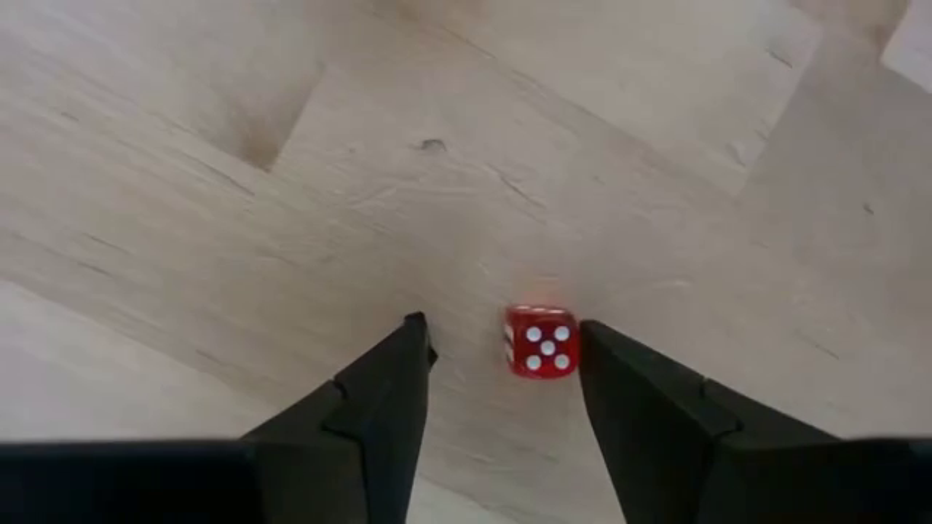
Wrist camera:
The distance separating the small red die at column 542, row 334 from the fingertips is 1 cm.
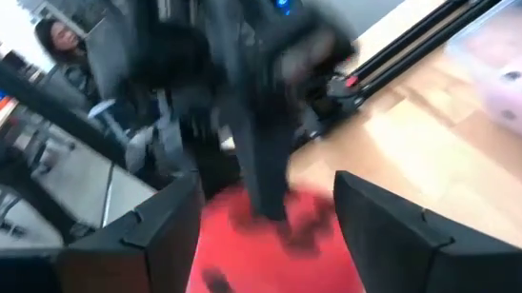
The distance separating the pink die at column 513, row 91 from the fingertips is 41 cm.
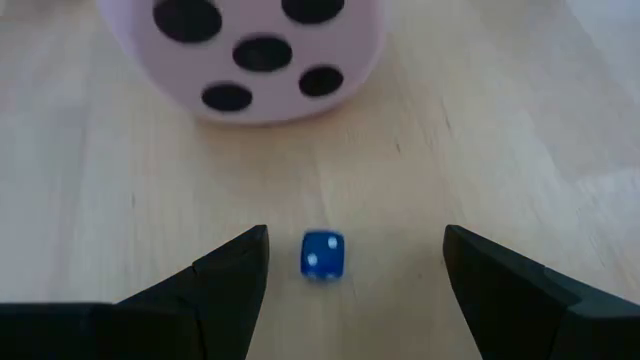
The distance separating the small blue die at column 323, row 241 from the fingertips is 1 cm.
